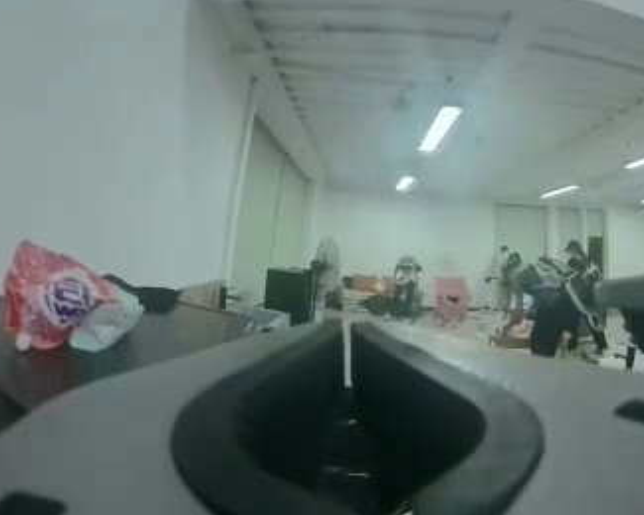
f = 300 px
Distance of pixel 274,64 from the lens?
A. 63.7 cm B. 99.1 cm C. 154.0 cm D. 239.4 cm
D.
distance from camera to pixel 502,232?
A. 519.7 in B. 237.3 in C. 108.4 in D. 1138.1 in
B.
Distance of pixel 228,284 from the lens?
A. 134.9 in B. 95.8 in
B.
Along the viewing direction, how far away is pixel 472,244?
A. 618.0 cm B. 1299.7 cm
A.
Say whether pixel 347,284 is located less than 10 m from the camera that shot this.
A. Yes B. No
A.
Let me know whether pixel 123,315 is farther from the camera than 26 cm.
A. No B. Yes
B.
